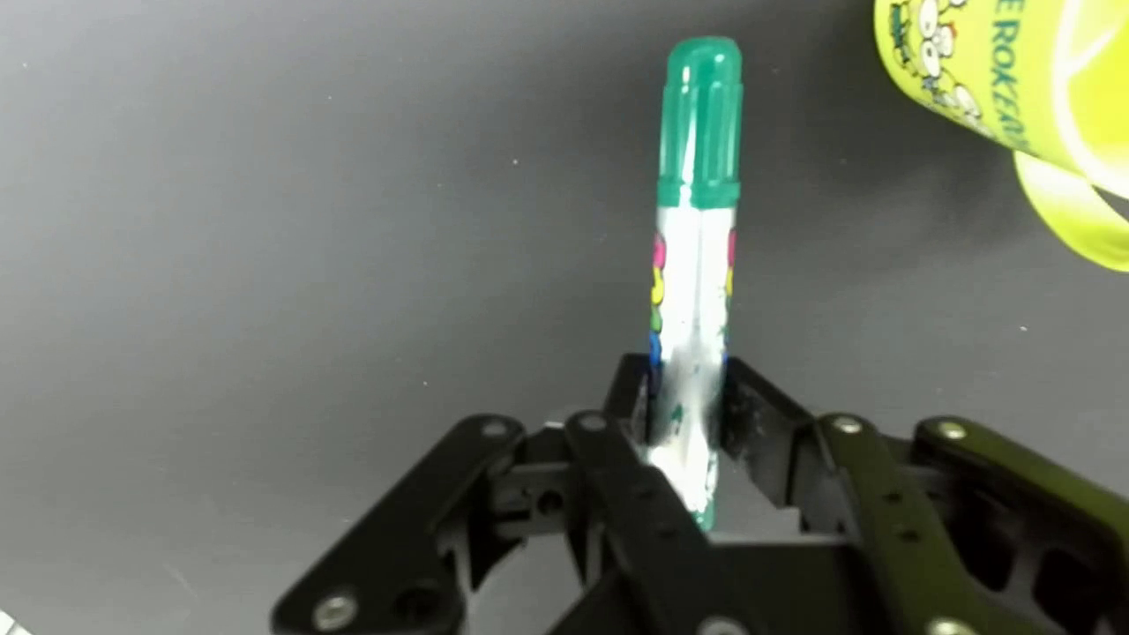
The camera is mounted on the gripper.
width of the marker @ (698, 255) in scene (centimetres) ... 1.8
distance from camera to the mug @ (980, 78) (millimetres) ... 161
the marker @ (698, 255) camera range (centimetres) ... 14.8
